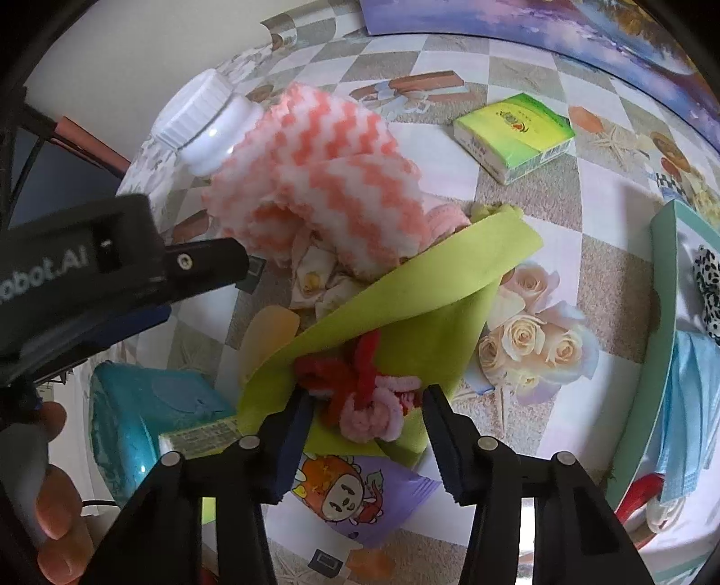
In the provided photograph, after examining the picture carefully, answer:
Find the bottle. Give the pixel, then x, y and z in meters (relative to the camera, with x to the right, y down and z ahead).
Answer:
(203, 122), at (-0.080, -0.096, 0.093)

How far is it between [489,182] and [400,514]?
185 millimetres

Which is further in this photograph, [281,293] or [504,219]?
[281,293]

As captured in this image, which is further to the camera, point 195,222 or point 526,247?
point 195,222

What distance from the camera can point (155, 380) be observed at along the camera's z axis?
0.122 metres

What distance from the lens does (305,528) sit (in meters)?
0.134

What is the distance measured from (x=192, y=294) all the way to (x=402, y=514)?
13.2cm

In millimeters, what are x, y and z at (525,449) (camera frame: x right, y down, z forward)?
(79, 66, 109)

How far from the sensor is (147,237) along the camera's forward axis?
0.039 meters

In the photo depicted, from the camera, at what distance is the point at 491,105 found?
11.8 centimetres

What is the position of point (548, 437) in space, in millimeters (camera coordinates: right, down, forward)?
(91, 60, 106)

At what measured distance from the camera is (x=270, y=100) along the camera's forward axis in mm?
214

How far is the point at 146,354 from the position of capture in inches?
8.05

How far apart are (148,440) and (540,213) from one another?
22.2cm

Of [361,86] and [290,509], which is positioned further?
[361,86]

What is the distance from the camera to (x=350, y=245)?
0.356ft

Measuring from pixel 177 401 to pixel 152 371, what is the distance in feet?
0.097

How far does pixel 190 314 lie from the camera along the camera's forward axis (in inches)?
7.41

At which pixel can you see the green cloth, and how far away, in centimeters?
(405, 306), 10.5 centimeters
